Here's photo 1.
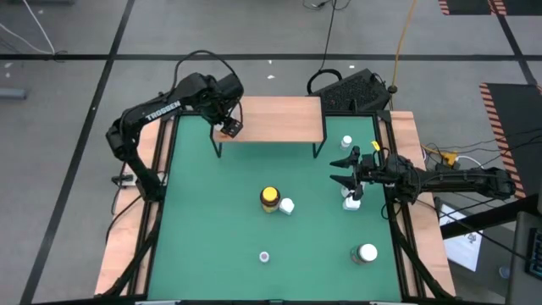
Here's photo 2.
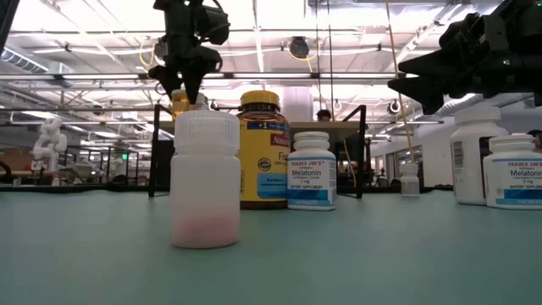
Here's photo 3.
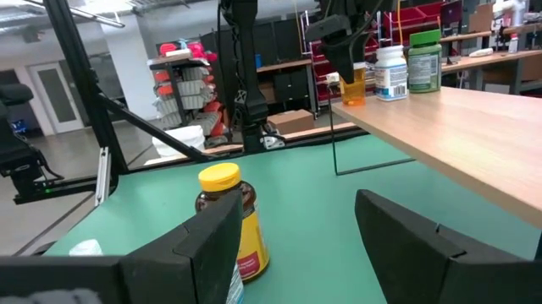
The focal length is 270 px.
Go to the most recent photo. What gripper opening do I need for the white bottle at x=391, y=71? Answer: about 4.6 centimetres
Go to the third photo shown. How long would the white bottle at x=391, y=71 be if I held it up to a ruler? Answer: about 7.9 centimetres
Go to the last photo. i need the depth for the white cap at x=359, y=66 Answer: about 43.9 centimetres
